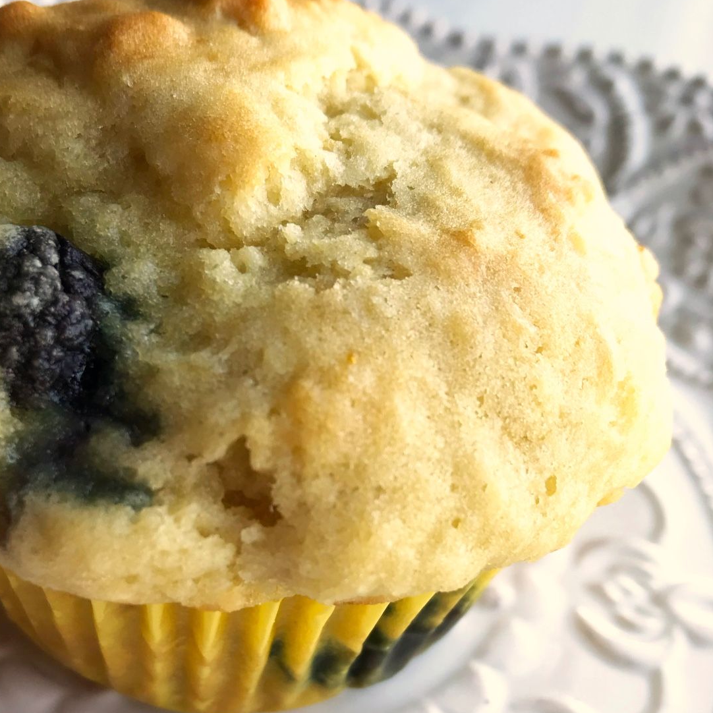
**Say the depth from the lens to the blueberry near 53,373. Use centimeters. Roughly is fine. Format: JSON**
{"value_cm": 16}

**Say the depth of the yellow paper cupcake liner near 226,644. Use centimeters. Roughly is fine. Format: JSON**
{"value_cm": 18}

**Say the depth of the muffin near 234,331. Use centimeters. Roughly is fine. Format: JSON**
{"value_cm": 16}

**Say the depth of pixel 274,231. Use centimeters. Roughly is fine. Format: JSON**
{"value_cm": 17}

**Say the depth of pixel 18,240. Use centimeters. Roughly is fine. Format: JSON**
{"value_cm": 16}

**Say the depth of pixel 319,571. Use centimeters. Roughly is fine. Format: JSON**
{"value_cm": 16}

